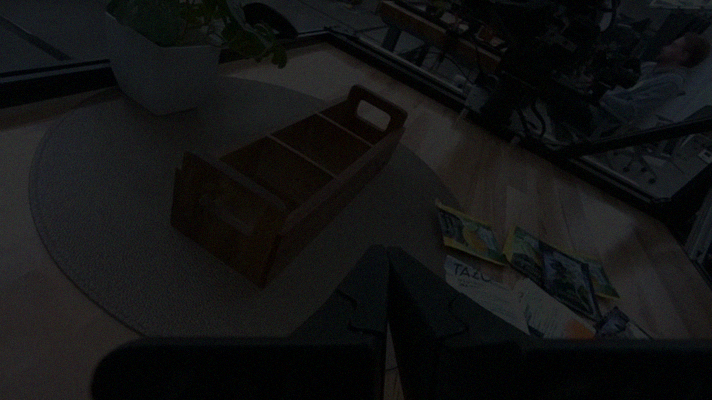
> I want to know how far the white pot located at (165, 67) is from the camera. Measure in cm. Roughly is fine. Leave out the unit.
29
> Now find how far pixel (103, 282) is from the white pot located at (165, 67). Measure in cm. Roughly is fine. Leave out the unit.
19
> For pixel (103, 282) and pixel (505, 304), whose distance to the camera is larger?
pixel (505, 304)
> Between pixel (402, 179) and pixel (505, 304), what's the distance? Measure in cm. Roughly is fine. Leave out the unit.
16
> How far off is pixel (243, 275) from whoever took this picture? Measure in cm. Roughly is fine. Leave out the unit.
23
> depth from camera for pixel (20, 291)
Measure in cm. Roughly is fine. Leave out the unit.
18
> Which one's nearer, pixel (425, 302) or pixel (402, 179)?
pixel (425, 302)
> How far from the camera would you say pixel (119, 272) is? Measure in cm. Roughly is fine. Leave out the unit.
20
